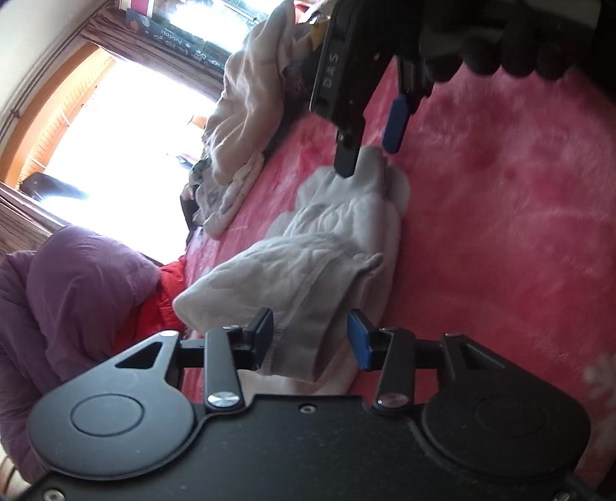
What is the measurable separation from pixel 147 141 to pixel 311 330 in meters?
3.700

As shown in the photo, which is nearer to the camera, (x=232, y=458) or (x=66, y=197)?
(x=232, y=458)

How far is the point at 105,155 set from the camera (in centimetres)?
268.0

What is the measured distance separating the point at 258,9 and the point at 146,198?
251.8 cm

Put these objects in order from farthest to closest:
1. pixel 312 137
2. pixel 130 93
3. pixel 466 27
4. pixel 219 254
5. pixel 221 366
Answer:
pixel 130 93 → pixel 219 254 → pixel 312 137 → pixel 466 27 → pixel 221 366

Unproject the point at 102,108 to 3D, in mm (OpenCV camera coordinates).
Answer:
(-2545, -1734, 2518)

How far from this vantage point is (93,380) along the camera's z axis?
54mm

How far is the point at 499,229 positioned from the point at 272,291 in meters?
0.140

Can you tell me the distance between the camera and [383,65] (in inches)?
6.04

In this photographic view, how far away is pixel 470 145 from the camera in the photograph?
0.603 feet

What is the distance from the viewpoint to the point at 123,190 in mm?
2876

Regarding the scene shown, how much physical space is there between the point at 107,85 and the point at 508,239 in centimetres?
406.4

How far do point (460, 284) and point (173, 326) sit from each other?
601 millimetres

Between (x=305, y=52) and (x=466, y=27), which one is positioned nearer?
(x=466, y=27)

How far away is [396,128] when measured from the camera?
226 mm

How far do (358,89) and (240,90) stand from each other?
0.562 metres

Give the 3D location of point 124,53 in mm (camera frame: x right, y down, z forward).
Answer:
(-1592, -1686, 1638)

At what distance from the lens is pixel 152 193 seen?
308.5 cm

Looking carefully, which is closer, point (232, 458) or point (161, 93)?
point (232, 458)

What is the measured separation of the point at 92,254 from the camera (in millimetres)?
559

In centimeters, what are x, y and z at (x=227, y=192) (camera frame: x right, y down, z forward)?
(-18.0, -12.5, 60.5)

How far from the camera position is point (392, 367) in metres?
0.074

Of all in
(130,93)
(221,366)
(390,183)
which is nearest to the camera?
(221,366)
